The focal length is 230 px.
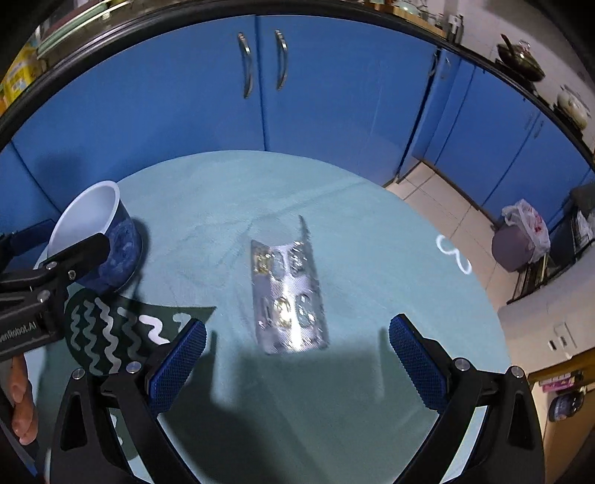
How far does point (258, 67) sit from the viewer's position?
0.864ft

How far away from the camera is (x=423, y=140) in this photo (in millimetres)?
939

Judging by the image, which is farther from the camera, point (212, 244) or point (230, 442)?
point (212, 244)

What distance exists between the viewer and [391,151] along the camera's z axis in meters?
0.801

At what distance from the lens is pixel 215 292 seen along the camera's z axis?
0.142m

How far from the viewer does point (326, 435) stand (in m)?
0.097

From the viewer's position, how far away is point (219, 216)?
175mm

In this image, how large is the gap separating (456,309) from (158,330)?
211 millimetres

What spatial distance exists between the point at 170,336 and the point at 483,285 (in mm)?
1148

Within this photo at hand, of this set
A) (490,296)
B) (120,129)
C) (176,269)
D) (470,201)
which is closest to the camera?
(176,269)

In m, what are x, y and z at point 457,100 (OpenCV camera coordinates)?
(0.804, -0.765, 0.742)

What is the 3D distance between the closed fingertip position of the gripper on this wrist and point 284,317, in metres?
0.010

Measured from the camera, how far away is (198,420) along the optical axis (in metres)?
0.098

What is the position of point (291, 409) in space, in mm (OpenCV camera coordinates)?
(-3, 87, 105)

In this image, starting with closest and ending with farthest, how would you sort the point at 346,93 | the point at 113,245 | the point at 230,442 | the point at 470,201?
the point at 230,442 < the point at 113,245 < the point at 346,93 < the point at 470,201

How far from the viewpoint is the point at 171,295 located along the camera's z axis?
139mm

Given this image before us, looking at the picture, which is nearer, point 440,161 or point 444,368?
point 444,368

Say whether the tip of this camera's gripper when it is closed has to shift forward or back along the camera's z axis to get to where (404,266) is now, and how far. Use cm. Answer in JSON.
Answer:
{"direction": "forward", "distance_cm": 2.5}

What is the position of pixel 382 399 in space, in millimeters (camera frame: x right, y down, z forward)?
(50, 86, 107)

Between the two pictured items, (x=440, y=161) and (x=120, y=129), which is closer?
(x=120, y=129)

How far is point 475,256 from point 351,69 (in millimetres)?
979

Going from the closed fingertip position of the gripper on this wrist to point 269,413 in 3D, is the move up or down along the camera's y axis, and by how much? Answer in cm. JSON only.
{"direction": "down", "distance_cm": 5.3}

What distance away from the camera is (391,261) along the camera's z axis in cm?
15.6

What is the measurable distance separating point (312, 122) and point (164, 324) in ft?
1.516

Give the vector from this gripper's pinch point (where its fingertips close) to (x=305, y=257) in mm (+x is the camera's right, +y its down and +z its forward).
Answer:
(5, -33, 27)

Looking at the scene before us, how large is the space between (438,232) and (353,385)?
14.4cm

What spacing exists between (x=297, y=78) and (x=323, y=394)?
1.461ft
